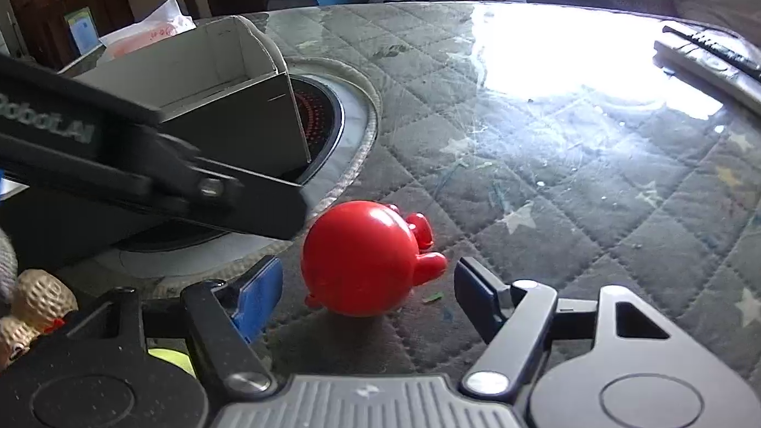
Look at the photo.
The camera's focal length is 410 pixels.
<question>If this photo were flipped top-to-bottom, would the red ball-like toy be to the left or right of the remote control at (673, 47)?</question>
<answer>left</answer>
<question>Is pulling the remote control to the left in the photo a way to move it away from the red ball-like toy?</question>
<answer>no</answer>
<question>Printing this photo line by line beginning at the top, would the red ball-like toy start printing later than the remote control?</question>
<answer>yes</answer>
